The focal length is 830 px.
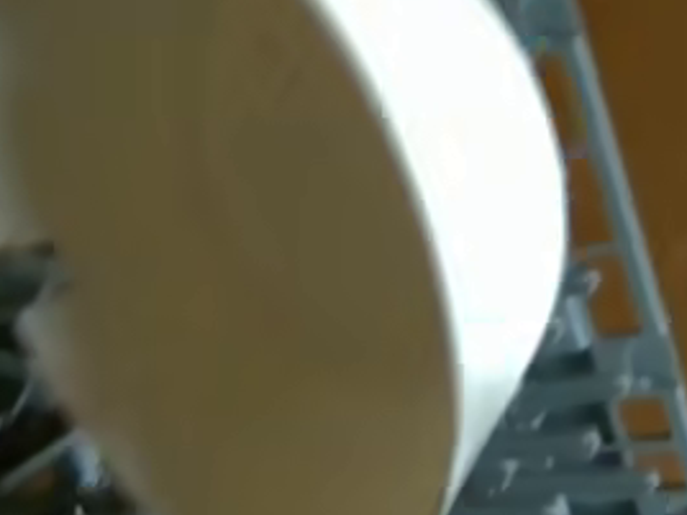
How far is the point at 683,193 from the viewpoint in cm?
54.8

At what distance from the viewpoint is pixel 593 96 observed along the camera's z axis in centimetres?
39.5

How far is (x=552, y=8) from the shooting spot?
15.43 inches

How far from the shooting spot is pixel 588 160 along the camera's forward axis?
16.50 inches

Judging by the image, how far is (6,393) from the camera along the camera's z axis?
22.0 cm

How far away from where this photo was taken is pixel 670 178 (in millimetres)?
551

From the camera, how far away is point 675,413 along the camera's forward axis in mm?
442

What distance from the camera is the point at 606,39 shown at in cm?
55.0
